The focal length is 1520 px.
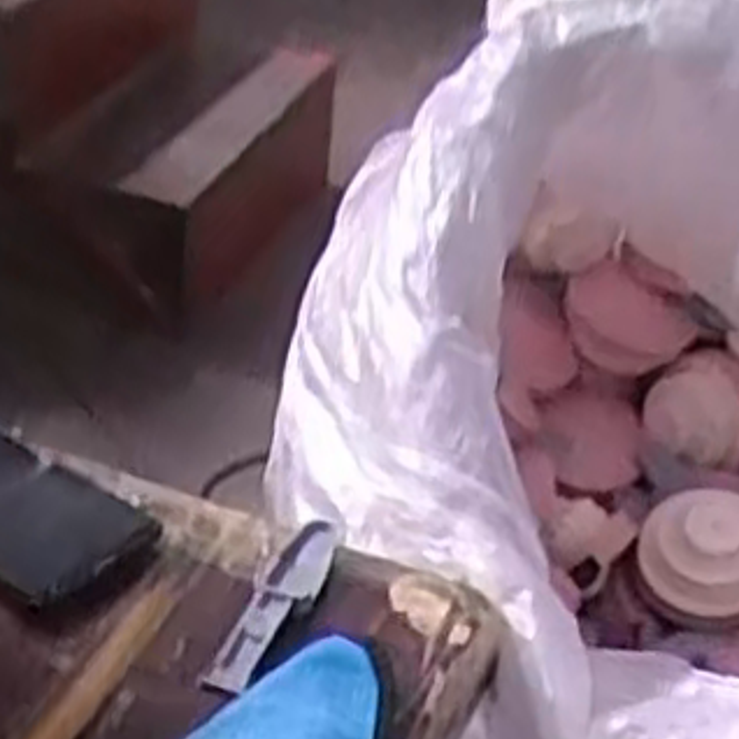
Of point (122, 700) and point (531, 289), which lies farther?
point (531, 289)

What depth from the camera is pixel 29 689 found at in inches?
22.51

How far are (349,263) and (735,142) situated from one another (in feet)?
0.78

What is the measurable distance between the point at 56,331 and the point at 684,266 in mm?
1286

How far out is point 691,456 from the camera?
956 mm

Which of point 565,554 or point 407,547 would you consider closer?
point 407,547

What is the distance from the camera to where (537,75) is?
830 mm

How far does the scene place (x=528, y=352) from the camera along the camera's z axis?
0.95m

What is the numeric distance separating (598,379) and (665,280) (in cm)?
7.4

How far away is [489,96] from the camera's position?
0.82 metres

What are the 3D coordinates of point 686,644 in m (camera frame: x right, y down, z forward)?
(0.184, 0.159, 0.877)

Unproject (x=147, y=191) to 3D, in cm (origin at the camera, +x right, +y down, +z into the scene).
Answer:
(-27.9, -22.2, 193.9)

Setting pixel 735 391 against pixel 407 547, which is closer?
pixel 407 547

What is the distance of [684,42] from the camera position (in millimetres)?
820

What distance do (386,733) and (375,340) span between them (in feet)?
0.73

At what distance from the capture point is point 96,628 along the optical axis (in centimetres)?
60.5

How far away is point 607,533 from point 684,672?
0.640ft

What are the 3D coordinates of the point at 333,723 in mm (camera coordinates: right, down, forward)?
(-13, 131, 556)

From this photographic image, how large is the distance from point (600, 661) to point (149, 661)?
0.24 metres

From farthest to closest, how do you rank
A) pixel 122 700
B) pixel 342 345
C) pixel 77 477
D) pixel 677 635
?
pixel 677 635
pixel 342 345
pixel 77 477
pixel 122 700

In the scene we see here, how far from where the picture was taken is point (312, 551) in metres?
0.67

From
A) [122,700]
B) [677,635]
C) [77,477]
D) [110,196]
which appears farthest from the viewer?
[110,196]

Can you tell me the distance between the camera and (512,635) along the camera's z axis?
64.6cm
